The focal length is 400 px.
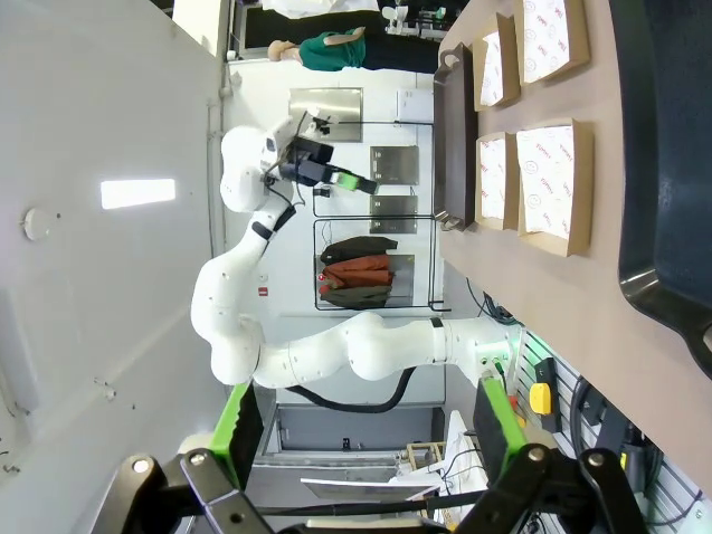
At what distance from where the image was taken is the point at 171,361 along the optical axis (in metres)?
3.178

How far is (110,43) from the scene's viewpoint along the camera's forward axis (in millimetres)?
2073

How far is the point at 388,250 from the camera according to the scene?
4333 mm

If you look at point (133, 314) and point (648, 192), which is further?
point (133, 314)

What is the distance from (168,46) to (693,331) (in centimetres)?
384.1

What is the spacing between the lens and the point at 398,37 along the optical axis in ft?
9.018

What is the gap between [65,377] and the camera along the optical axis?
1.792 metres

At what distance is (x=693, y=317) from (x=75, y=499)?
8.819ft

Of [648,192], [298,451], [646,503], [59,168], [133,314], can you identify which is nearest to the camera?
[648,192]

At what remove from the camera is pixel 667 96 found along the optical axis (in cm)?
22.8

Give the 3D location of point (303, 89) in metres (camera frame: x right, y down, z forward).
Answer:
(-0.599, -2.022, 4.302)

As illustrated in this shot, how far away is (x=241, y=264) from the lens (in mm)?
832

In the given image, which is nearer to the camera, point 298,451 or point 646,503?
point 646,503

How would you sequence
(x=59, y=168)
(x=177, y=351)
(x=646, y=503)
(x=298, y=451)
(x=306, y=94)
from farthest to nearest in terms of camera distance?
(x=298, y=451) > (x=306, y=94) > (x=177, y=351) > (x=59, y=168) > (x=646, y=503)

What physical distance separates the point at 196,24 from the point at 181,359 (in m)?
3.523

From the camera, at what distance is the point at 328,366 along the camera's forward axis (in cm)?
92.8

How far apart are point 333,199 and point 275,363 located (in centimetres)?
366.7

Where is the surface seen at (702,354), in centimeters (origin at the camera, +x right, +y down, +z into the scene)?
(21.8, 5.3, 18.3)

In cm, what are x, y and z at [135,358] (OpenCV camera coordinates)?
(-161.2, 65.7, 261.2)

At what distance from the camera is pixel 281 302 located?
15.117 ft

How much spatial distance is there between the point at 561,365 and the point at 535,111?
467 millimetres

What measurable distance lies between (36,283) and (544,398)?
7.215 ft

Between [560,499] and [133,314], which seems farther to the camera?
[133,314]
